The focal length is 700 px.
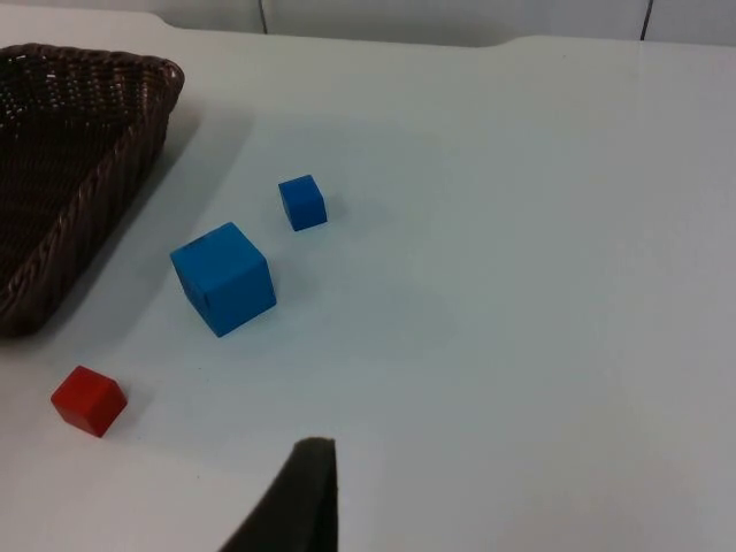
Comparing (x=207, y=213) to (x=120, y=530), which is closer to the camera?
(x=120, y=530)

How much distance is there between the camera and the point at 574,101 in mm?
650

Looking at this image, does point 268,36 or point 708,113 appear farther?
point 268,36

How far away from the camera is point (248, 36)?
0.76 metres

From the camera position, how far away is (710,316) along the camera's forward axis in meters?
0.48

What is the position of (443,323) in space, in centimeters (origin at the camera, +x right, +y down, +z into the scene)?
(5.4, 2.0, 49.1)

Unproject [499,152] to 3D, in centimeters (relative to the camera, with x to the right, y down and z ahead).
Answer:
(11.5, -12.5, 61.0)

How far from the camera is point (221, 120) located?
666 millimetres

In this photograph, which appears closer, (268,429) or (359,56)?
(268,429)

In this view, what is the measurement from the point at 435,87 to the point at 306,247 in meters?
0.24

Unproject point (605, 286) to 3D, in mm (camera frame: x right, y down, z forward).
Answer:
(170, -6, 504)

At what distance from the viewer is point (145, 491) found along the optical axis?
0.42m

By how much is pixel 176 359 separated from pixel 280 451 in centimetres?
10.7

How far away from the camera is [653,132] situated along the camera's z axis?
0.61 metres

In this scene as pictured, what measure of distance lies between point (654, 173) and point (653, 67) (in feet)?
0.52

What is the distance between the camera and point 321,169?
0.61 m

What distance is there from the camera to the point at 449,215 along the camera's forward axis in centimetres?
56.2

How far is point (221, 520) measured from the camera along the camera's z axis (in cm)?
40.8

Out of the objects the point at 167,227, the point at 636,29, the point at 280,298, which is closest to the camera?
the point at 280,298

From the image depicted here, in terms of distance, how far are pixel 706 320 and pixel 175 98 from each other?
451 millimetres

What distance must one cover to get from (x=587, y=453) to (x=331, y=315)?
0.636 ft

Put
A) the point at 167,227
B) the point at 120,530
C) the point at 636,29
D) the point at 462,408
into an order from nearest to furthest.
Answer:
the point at 120,530 < the point at 462,408 < the point at 167,227 < the point at 636,29

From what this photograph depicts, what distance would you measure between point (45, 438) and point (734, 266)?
486 millimetres
